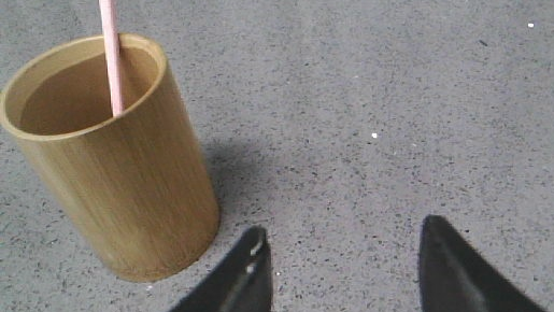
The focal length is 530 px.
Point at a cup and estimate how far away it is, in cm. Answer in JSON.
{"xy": [127, 174], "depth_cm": 25.9}
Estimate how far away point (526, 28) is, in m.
0.495
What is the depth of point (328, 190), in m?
0.369
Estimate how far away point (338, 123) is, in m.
0.417
